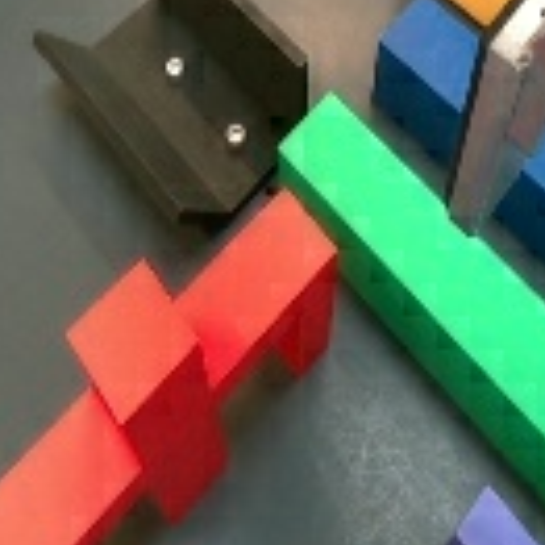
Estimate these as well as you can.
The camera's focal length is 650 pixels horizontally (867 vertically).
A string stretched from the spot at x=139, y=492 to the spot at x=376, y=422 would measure 111 mm.
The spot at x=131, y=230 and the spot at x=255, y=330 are 119 mm apart.
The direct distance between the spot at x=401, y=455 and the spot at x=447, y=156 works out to 119 mm.
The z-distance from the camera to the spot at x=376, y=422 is 293 mm.
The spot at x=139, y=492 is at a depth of 230 mm.
